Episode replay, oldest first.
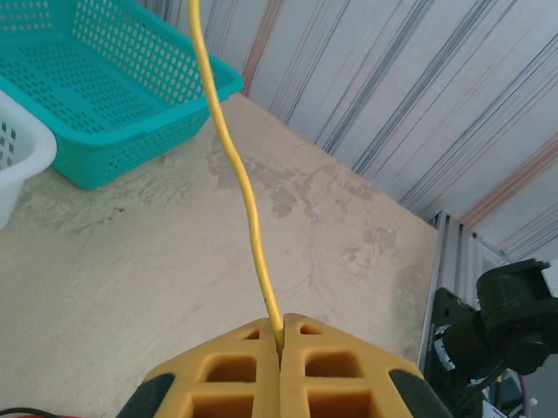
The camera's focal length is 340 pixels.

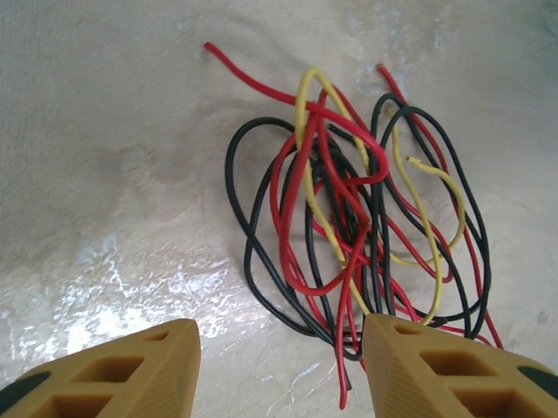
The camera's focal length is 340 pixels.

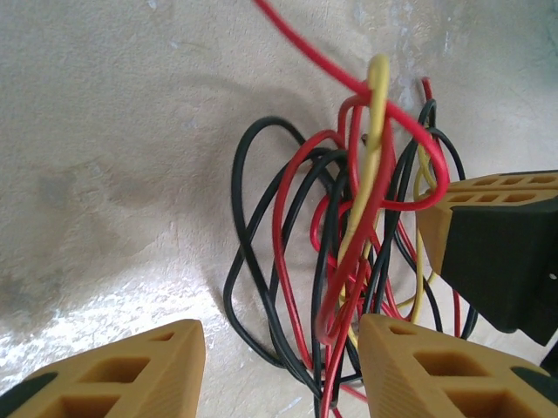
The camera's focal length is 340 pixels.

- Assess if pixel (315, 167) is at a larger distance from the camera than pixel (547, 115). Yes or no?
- No.
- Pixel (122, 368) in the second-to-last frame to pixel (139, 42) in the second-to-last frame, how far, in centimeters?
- Around 11 cm.
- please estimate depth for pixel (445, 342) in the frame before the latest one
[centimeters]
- Around 7 cm.
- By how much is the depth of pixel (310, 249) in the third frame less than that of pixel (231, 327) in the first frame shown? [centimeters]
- 18 cm.
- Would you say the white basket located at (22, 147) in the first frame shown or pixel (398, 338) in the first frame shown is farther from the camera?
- Pixel (398, 338) in the first frame shown.
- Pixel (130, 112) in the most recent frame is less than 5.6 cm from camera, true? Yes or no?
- No.
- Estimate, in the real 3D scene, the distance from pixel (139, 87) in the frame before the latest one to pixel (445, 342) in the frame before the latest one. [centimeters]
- Around 13 cm.
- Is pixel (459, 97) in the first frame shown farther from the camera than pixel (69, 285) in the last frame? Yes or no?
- Yes.
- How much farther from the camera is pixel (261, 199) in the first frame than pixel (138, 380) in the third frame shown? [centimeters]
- 41 cm.
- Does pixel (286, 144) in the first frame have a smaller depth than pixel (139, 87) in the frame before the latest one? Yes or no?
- No.
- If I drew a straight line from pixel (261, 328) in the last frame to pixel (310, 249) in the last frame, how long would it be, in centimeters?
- Around 4 cm.
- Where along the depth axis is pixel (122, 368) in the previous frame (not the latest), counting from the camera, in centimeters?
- Around 7 cm.
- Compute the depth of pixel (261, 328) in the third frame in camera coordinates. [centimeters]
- Around 15 cm.
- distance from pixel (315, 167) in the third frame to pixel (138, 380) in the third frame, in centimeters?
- Around 9 cm.
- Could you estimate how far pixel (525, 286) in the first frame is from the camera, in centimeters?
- Around 33 cm.
